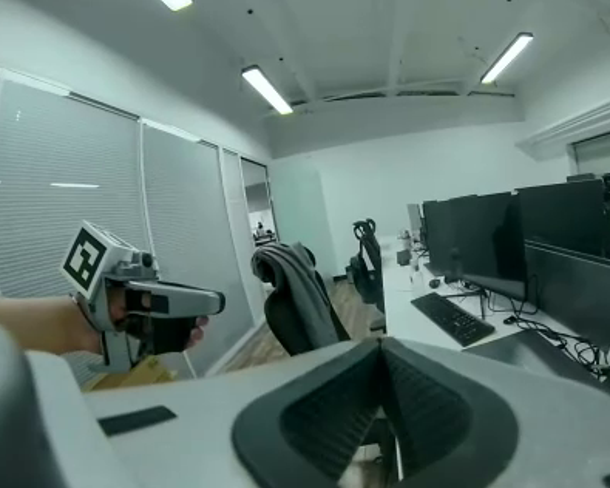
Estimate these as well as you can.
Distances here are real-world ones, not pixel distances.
| d(the point at <338, 64>, the point at <340, 294>) | 3.77 meters |
| d(the point at <312, 147>, the point at <320, 116>) | 0.65 meters |
| d(the point at <417, 254>, the point at <468, 301>) | 1.13 meters |
| the point at <312, 147> camera distance | 4.27 meters |
| the point at <320, 116> distance to camera | 4.18 meters |
| camera range to the point at <261, 82> | 2.35 meters |
